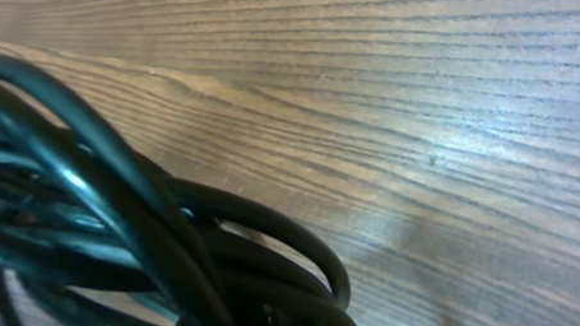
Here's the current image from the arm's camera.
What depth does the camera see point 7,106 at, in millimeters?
That's 67 mm.

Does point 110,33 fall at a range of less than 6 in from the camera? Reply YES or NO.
NO

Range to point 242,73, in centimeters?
Around 27.2 cm.

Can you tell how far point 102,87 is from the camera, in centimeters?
I'd say 32.5 cm.

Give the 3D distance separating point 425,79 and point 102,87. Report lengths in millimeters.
~246 mm

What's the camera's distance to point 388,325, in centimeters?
Roughly 22.9 cm.

